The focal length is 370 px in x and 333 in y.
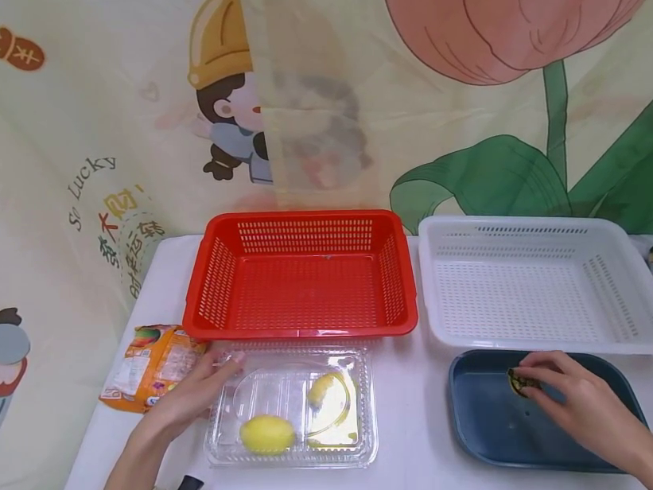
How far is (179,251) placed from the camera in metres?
0.767

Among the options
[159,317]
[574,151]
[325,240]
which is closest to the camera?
[574,151]

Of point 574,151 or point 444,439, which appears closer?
point 444,439

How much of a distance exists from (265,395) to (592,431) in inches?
16.60

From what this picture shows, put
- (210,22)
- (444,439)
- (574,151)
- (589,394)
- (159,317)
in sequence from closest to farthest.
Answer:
1. (589,394)
2. (210,22)
3. (444,439)
4. (574,151)
5. (159,317)

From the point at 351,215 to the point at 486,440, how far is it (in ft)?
1.445

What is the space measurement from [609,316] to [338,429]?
48.3 centimetres

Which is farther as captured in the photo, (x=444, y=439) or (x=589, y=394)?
(x=444, y=439)

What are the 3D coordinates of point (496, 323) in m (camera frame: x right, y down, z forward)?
(0.291, 0.150, 0.635)

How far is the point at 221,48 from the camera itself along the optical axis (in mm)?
491

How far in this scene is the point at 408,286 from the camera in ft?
1.904

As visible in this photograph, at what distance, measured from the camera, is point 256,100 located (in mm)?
547

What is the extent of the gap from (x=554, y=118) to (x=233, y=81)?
1.493 feet

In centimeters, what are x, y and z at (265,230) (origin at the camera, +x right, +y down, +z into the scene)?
(-11.6, -3.0, 71.3)

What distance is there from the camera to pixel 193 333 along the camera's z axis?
21.48 inches

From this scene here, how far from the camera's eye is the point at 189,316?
55.3 cm

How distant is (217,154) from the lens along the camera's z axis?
2.060ft

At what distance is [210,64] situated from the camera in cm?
50.6

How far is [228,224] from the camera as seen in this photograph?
26.70 inches

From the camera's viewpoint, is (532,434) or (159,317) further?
(159,317)

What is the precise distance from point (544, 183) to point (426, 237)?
0.232 m

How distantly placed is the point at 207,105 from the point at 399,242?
0.380 m

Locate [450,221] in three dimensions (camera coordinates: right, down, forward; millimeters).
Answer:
(224, -47, 675)
